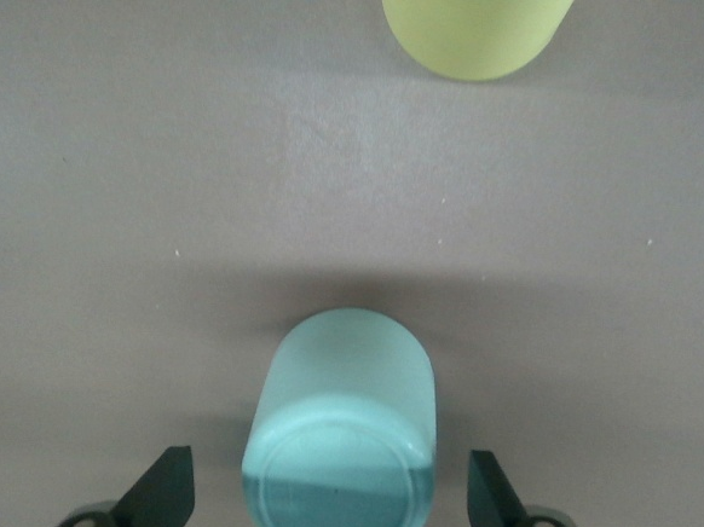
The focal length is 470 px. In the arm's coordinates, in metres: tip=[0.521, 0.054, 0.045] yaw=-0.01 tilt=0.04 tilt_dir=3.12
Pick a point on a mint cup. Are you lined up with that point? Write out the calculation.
Mint cup: pixel (341, 447)
Where the gripper would land: (335, 462)
Gap right in the image ≈ 0.006 m
Gap up in the image ≈ 0.022 m
Image right, in the arm's axes = (cos(yaw), sin(yaw)) = (cos(-0.01), sin(-0.01)) = (1.000, -0.010)
Image up, in the arm's axes = (-sin(yaw), cos(yaw)) = (0.010, 1.000)
Move = gap right × image right + gap up × image up = 0.006 × (1.000, -0.010) + 0.022 × (0.010, 1.000) = (0.006, 0.022) m
Goal = tip + move = (0.521, 0.054) + (0.006, 0.022) = (0.527, 0.076) m
Distance to move = √(0.006² + 0.022²) = 0.023 m
Lined up (within 0.02 m)? 0.023 ≥ 0.02, so no
